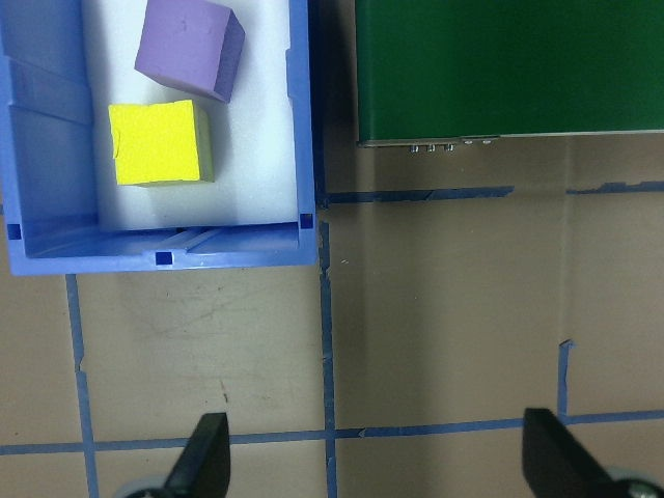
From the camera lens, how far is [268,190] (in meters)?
0.417

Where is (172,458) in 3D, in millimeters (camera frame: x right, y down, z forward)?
(-166, 212, 487)

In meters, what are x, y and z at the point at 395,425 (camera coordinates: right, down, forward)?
(0.060, 0.180, 0.488)

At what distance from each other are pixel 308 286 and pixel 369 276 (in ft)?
0.197

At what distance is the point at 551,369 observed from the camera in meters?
0.485

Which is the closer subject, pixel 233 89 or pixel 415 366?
pixel 233 89

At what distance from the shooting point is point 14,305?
45.9 centimetres

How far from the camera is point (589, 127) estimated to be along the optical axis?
384 millimetres

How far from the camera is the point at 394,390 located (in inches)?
19.02

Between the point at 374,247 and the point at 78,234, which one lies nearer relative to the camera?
the point at 78,234

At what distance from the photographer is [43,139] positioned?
1.114ft

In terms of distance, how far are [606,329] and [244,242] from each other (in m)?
0.371

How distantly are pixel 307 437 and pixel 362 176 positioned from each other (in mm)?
267

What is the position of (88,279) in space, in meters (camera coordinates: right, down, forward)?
(-0.236, 0.029, 0.458)

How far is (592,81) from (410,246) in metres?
0.203

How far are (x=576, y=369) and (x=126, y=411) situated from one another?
1.490 ft

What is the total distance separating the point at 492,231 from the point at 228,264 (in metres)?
0.269

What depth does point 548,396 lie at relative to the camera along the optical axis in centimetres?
48.9

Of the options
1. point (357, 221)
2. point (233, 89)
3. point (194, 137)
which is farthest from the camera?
point (357, 221)

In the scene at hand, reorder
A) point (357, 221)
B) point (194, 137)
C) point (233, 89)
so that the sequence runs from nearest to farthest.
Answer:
point (194, 137), point (233, 89), point (357, 221)

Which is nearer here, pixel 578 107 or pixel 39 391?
pixel 578 107

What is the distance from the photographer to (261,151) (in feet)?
1.356

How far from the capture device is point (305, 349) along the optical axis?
47.4 cm
